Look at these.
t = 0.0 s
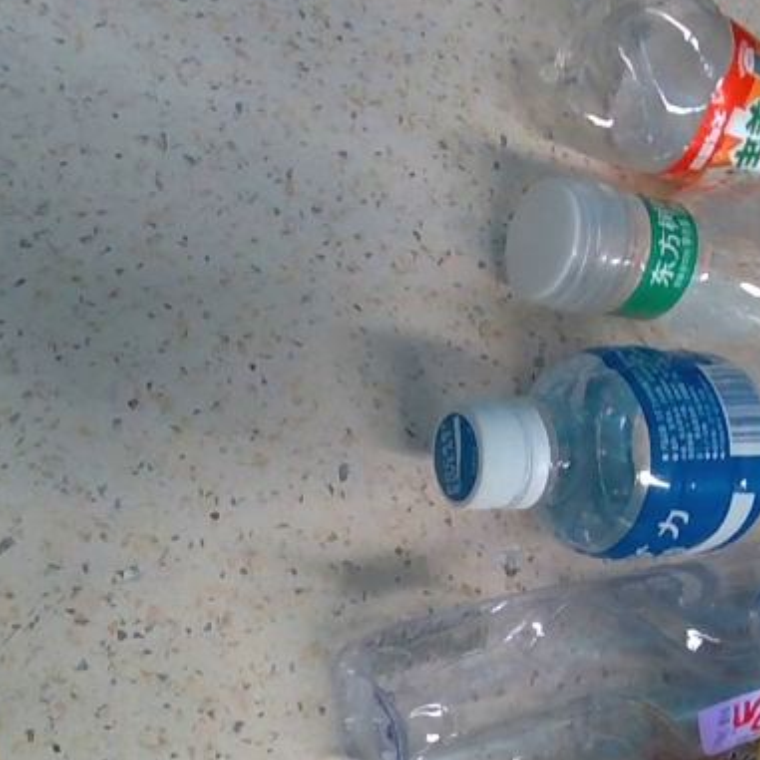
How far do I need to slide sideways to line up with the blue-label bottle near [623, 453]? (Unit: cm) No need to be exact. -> Right by 7 cm
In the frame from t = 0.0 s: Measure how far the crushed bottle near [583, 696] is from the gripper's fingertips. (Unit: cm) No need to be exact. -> 12 cm
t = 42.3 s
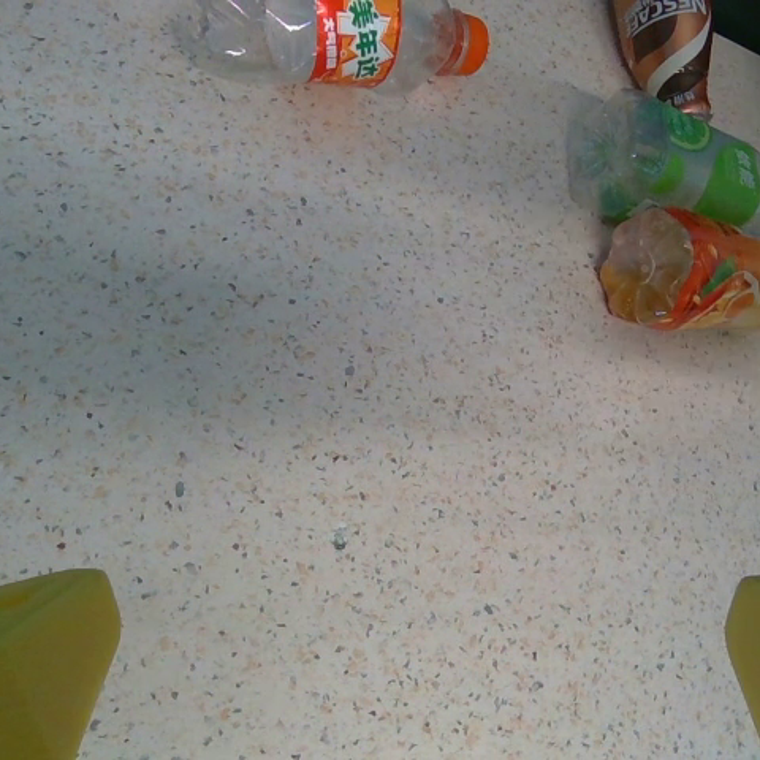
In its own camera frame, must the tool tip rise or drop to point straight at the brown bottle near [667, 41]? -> Up
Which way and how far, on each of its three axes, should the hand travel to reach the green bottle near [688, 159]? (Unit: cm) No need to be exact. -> Right by 14 cm / up by 3 cm / forward by 28 cm
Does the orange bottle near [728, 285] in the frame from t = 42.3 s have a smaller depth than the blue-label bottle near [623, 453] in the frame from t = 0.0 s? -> No
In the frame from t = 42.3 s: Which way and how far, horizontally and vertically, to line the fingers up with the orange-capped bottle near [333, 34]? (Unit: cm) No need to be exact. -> Left by 4 cm / up by 9 cm
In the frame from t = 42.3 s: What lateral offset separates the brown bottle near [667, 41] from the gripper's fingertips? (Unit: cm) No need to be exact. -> Right by 16 cm
